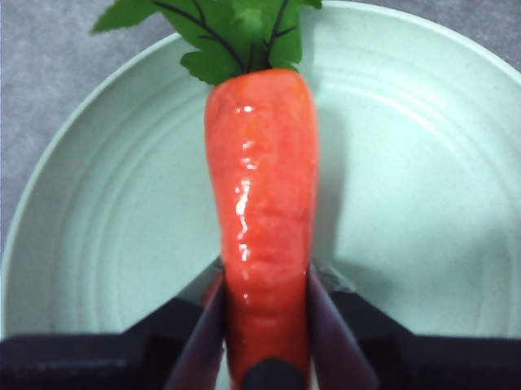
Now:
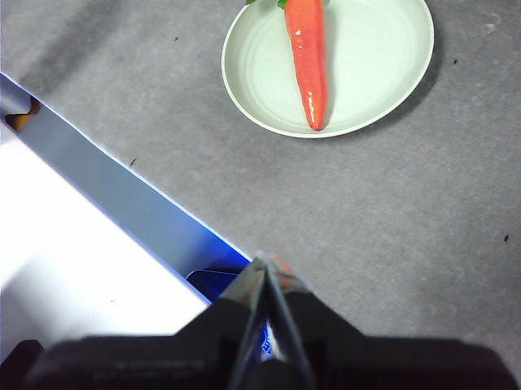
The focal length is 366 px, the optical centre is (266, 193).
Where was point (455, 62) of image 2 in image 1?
out of view
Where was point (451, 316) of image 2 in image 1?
out of view
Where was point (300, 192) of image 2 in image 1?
out of view
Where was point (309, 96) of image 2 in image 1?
out of view
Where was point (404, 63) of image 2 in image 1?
out of view
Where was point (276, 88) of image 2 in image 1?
hidden
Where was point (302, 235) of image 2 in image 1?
out of view
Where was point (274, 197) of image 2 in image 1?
out of view
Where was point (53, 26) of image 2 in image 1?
out of view
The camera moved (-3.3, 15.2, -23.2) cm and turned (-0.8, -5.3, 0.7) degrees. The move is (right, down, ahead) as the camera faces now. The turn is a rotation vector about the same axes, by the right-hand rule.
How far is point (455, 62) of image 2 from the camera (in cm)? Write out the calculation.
In image 1: out of view, so can't triangulate
Depth ≈ 33.5 cm
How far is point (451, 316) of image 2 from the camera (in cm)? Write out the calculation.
In image 1: out of view, so can't triangulate
Depth ≈ 27.2 cm
